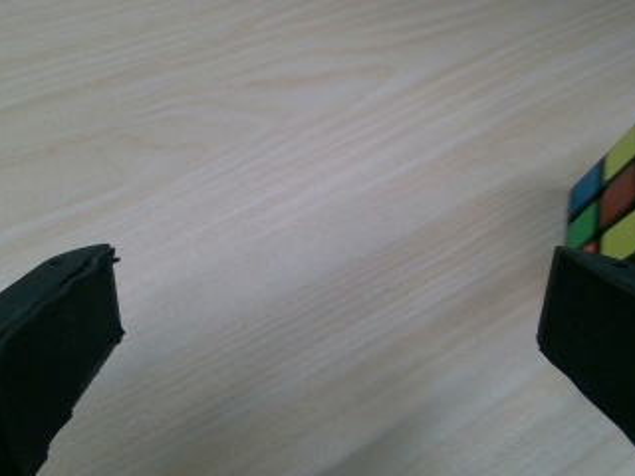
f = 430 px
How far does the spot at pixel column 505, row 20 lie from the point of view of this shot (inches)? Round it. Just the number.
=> 9
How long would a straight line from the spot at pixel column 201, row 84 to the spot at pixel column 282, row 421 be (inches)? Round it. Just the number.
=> 6
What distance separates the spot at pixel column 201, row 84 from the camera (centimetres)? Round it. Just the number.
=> 18
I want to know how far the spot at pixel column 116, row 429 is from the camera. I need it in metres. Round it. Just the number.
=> 0.11
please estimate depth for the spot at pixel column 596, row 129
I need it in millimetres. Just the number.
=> 192
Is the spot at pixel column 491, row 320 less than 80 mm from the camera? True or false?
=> false
